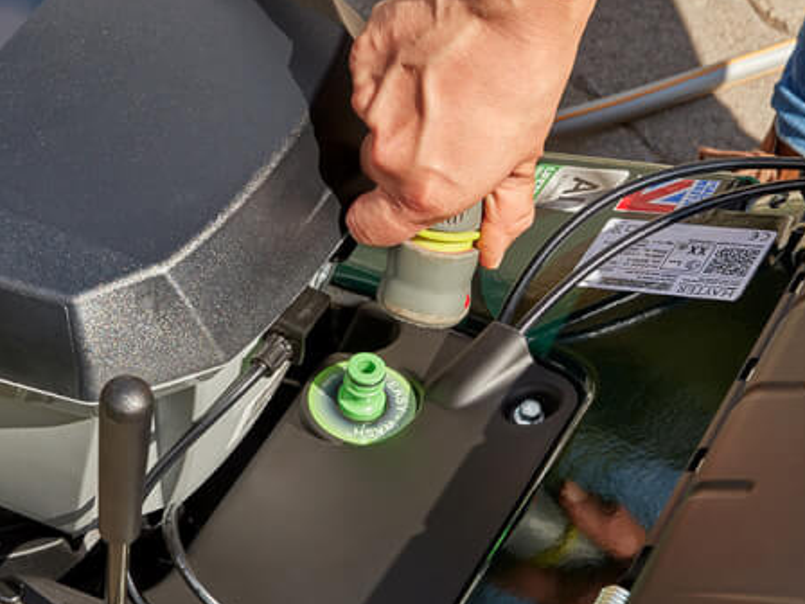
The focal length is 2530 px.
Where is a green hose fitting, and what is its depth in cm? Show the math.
Pixel: (360, 399)
Opposite edges: (304, 401), (419, 398)
Size in pixels = √((419 - 304)² + (401 - 398)²) = 115 px
Physical size ≈ 5.4 cm
Depth = focal length × physical size / size in pixels = 2530 × 5.4 / 115 = 118.8 cm
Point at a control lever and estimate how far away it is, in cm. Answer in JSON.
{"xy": [119, 498], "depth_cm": 98.1}
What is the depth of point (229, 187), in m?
1.08
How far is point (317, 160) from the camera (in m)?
1.12
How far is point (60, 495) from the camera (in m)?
1.11
